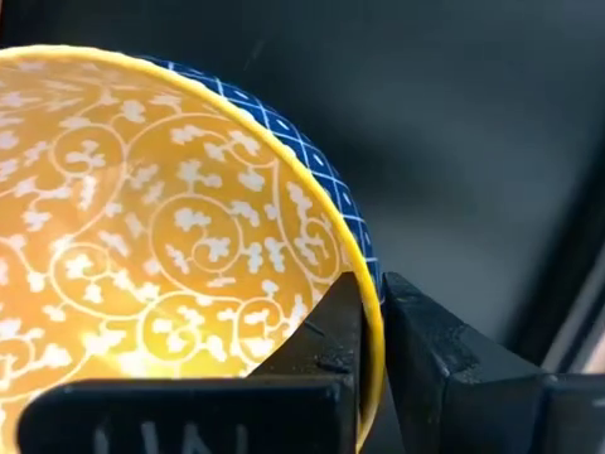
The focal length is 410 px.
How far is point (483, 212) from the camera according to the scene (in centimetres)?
16.2

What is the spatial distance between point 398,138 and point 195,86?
9.2 cm

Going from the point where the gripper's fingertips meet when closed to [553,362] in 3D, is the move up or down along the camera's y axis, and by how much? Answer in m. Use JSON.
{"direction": "down", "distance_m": 0.044}

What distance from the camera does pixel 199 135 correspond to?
0.123 meters

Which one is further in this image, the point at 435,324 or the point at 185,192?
the point at 185,192

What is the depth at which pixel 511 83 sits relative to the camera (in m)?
0.150

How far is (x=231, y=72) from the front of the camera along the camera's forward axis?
5.84 inches

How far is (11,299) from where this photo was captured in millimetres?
128

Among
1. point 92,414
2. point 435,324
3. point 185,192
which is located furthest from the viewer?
point 185,192

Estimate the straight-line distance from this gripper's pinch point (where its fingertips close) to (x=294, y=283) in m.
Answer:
0.035

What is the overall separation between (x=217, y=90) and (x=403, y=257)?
0.107 metres

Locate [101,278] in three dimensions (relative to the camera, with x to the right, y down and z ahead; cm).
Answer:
(-6.5, 1.7, 14.1)

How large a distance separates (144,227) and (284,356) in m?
0.093

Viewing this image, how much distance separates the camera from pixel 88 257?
0.457 ft

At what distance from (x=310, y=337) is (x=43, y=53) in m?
0.072

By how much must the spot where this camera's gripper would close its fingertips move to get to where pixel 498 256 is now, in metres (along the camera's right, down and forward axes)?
(0.062, -0.006, 0.059)

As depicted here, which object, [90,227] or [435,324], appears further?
[90,227]

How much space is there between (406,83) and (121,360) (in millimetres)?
136

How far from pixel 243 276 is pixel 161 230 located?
0.103 feet

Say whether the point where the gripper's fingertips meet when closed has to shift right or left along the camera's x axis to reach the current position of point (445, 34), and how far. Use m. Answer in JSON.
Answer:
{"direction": "right", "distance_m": 0.031}

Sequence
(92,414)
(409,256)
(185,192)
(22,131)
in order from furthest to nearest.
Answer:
(409,256), (185,192), (22,131), (92,414)

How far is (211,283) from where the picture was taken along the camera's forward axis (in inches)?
5.68

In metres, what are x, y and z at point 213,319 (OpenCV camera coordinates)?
(-0.030, 0.031, 0.143)

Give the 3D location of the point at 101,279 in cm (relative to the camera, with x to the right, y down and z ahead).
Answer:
(-6.5, 1.7, 14.1)

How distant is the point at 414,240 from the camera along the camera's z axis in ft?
0.536

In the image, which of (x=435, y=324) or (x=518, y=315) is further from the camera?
(x=518, y=315)

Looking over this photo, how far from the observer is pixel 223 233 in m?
0.140
